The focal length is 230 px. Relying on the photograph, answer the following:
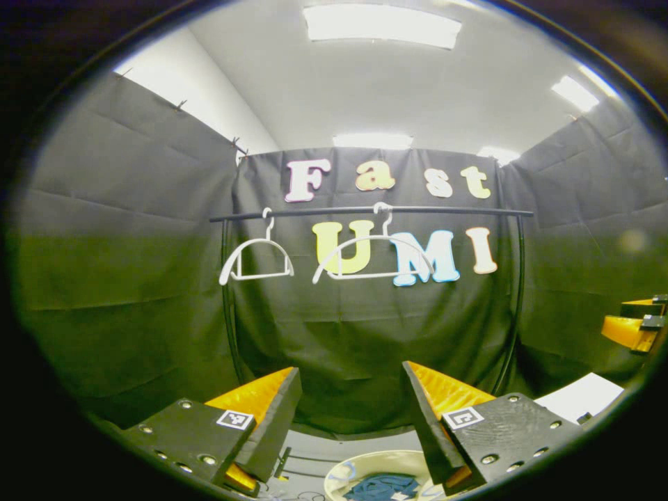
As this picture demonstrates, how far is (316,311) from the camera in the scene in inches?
42.69

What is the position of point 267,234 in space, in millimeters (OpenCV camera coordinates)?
(-181, -49, 585)

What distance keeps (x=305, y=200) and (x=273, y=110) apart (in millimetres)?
1937

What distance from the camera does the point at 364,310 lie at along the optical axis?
3.404ft

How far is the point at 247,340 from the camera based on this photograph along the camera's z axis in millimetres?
1109

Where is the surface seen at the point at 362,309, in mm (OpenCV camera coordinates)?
(139, 329, 1039)

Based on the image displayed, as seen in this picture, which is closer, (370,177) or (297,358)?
(297,358)

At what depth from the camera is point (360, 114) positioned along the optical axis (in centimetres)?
214.4

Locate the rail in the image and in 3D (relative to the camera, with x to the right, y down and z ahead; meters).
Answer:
[371,209], at (0.092, -0.115, 0.539)

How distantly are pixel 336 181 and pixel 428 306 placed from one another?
94.5 centimetres

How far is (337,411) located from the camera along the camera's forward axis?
947 mm

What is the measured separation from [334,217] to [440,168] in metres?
0.743

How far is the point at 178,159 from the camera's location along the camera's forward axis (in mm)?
871

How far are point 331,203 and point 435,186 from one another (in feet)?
2.016

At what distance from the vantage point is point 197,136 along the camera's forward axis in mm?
994

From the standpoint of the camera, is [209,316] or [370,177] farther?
[370,177]

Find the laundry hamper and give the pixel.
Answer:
(344, 473)

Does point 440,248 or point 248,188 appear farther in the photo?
point 248,188

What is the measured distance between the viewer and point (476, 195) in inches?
41.89
